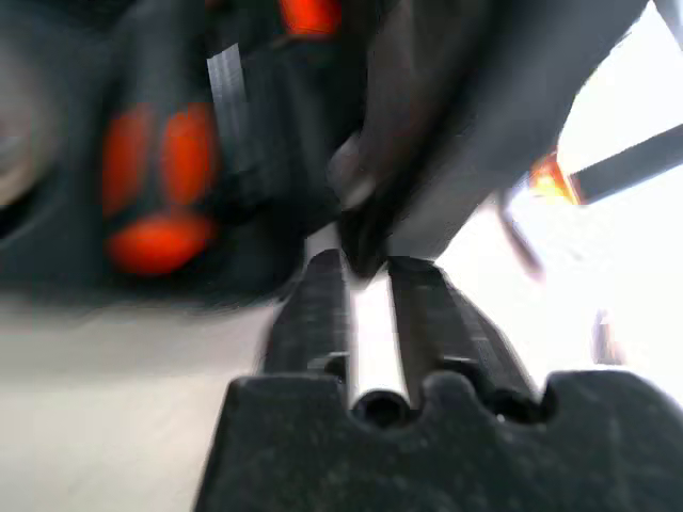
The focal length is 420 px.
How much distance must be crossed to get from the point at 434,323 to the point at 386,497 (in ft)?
0.108

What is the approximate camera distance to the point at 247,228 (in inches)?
5.54

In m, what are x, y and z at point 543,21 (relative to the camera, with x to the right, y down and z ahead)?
(0.034, -0.038, 0.068)

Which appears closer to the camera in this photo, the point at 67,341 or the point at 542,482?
the point at 542,482

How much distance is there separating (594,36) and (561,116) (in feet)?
0.057

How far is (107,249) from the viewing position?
0.112 metres

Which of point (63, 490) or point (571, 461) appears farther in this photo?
point (63, 490)

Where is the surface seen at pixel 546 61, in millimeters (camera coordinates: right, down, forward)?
(38, -34, 75)

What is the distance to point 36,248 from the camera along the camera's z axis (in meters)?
0.104

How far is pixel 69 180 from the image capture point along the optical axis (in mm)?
111

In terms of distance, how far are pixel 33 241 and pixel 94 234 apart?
0.013m

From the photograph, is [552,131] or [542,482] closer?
[542,482]

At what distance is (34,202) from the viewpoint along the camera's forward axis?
0.106m

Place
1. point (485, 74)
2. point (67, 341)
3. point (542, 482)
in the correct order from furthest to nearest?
1. point (67, 341)
2. point (485, 74)
3. point (542, 482)

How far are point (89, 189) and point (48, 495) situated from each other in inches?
2.91

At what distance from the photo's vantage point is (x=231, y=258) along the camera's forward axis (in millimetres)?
135

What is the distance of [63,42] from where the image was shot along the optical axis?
124 millimetres

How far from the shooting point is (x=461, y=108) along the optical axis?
0.267 feet

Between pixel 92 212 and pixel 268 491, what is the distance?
94 millimetres

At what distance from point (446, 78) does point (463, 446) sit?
0.065 m

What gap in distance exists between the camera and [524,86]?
78 millimetres

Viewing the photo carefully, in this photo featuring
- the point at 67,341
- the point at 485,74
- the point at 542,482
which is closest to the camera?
the point at 542,482

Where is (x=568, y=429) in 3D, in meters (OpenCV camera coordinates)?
(0.030, 0.023, 0.054)
